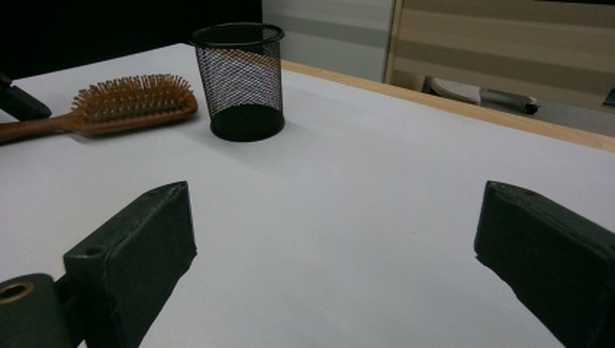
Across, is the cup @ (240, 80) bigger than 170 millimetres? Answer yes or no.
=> no
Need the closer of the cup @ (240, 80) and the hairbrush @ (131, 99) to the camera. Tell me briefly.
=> The cup, it seems.
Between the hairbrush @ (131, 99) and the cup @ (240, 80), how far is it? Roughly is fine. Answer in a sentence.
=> It comes to 139 millimetres.
